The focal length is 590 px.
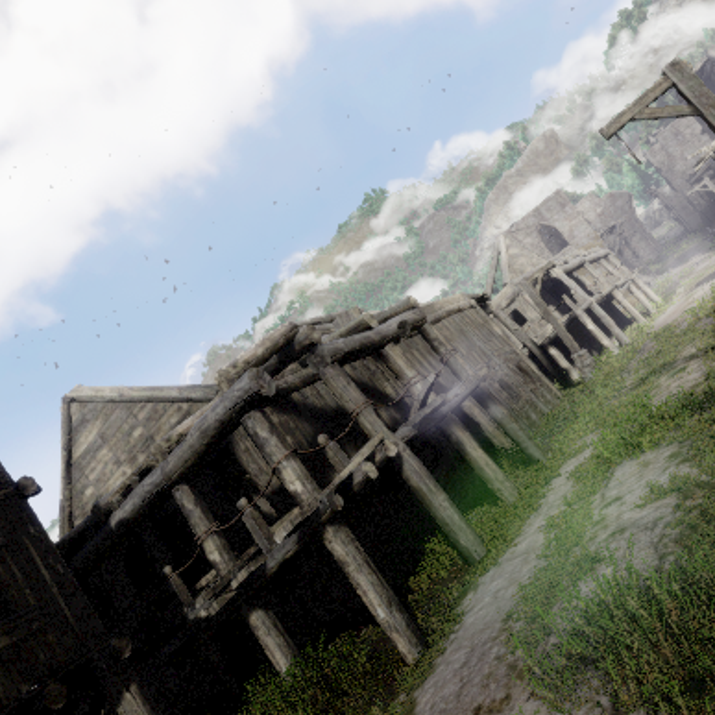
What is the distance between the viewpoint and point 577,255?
1282 inches

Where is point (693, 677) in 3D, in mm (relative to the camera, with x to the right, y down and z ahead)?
(2376, 2238, 4201)

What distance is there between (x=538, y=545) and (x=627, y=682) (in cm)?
427

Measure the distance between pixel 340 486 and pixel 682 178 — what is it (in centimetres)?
6882

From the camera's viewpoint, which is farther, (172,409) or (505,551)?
(172,409)

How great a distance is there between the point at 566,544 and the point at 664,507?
1.57m

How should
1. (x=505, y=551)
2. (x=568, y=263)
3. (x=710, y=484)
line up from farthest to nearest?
(x=568, y=263)
(x=505, y=551)
(x=710, y=484)

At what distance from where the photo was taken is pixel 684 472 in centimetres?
700

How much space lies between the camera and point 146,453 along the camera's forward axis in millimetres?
14815

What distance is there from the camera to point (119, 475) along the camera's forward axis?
51.1ft

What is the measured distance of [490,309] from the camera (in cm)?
2605

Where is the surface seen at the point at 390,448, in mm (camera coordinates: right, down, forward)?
(614, 1578, 10583)

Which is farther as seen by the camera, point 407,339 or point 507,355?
point 507,355

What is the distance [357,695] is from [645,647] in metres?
5.32

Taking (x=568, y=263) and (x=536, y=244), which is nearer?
(x=568, y=263)

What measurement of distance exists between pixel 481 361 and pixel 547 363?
569cm

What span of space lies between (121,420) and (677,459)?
488 inches

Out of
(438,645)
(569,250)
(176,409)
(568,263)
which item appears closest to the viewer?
(438,645)

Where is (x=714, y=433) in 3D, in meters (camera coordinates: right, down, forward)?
(4.76, 0.99, 7.75)

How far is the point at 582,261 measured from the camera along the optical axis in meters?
32.0

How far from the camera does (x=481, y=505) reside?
14.3 meters

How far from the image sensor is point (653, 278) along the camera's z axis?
50.3 meters

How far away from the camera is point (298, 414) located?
1350cm
